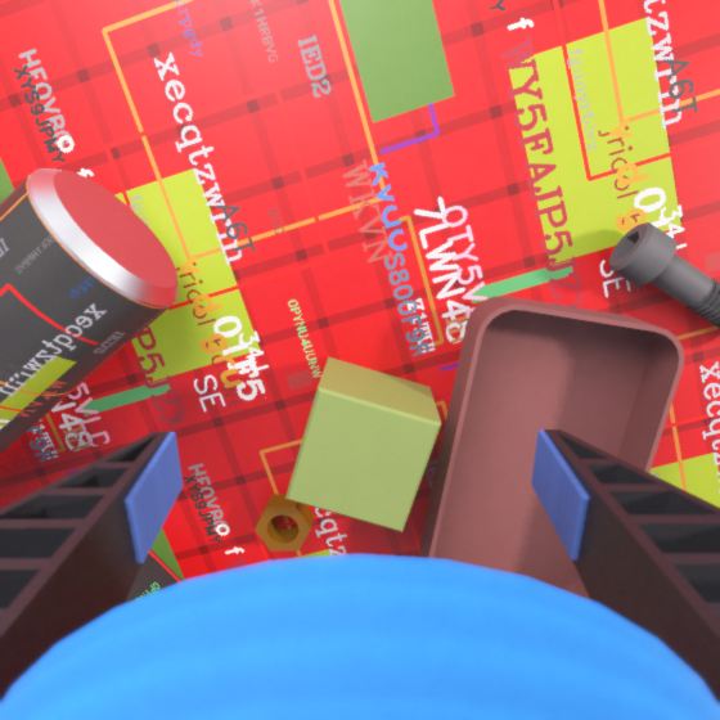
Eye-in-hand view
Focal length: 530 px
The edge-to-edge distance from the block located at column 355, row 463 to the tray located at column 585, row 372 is 0.4 in.
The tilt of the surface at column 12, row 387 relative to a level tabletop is 41°.
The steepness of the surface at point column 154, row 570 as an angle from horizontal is 90°.
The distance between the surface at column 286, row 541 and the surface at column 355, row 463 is 2.5 in.
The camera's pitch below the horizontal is 76°.
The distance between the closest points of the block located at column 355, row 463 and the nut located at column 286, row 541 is 0.7 in.
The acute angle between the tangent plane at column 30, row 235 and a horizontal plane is 16°.
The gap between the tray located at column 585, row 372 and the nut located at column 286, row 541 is 1.8 in.
